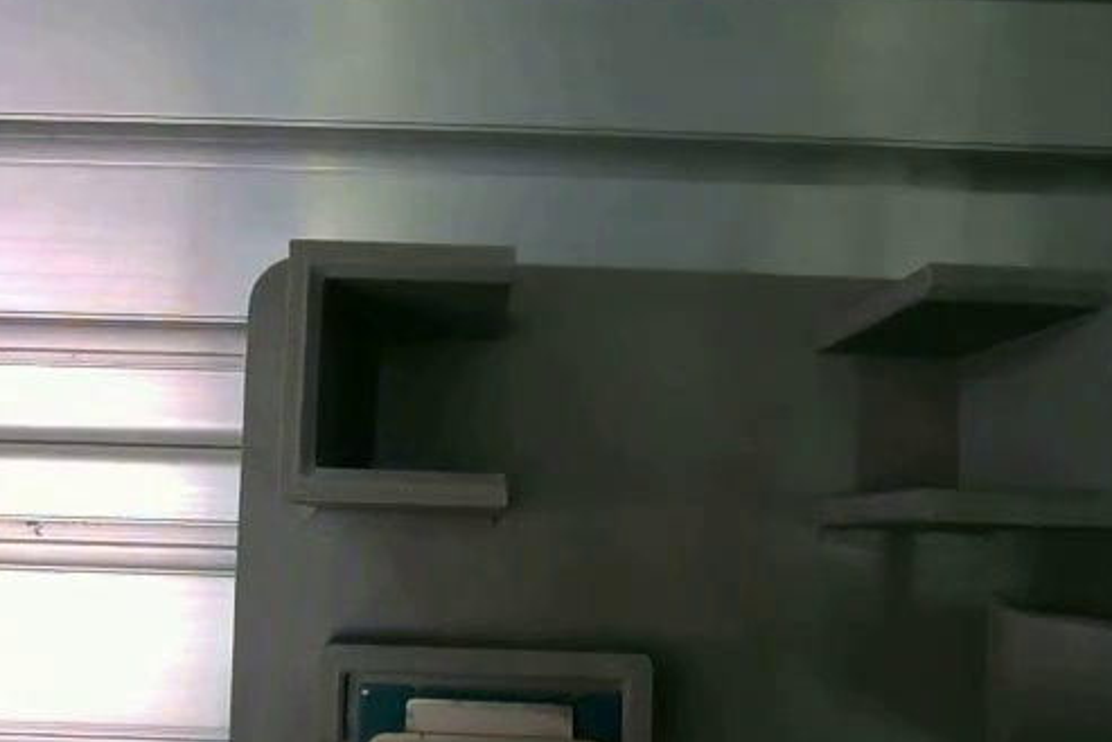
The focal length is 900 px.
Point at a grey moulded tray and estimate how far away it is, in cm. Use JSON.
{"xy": [1000, 389], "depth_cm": 15.4}
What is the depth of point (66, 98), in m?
0.18
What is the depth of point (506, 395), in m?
0.17
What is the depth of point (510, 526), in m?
0.17
